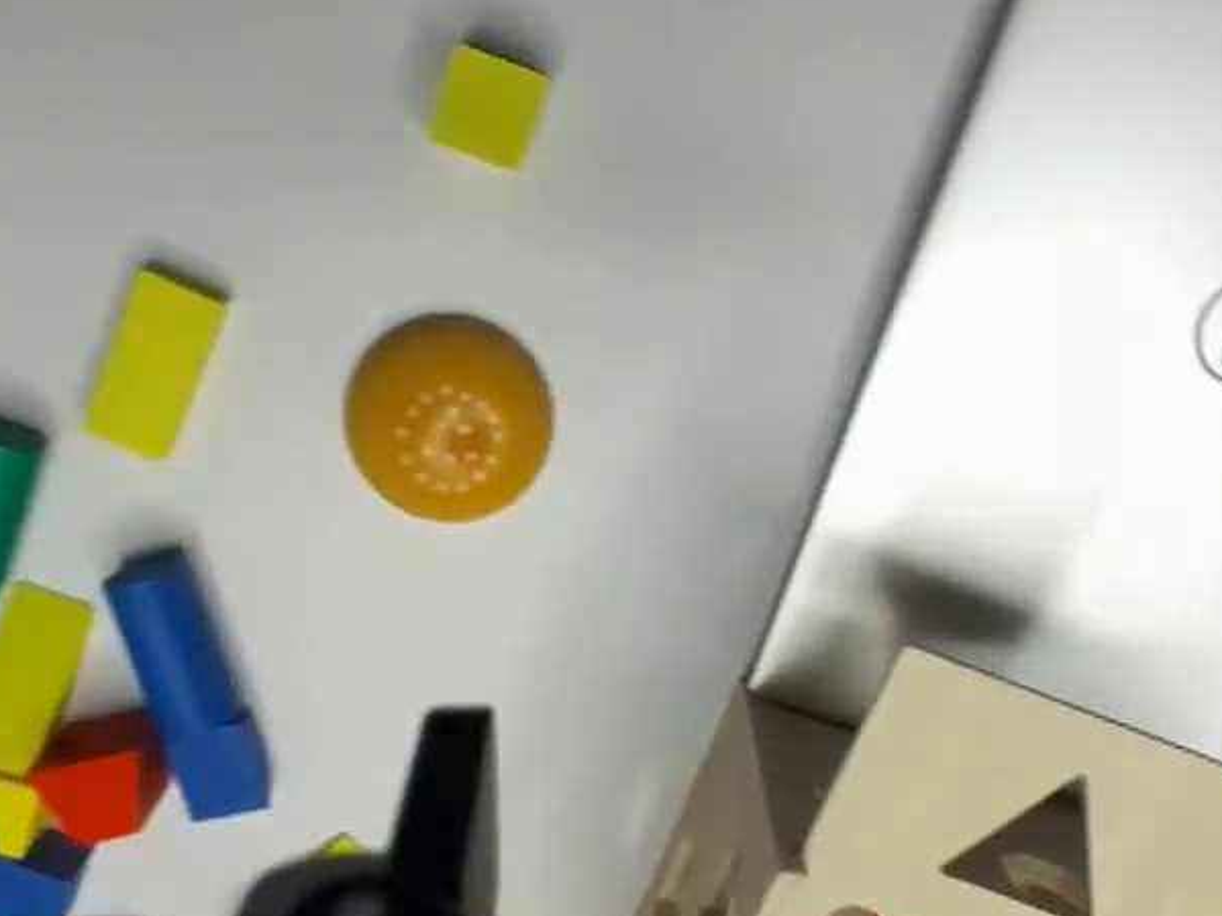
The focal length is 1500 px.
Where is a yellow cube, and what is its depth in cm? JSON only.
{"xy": [494, 90], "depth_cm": 46.3}
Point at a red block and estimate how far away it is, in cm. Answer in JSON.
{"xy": [96, 778], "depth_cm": 51.6}
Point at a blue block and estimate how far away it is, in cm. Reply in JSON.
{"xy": [15, 896], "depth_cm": 53.8}
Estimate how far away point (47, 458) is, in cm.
51.4
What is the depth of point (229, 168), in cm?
48.3
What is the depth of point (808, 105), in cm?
47.6
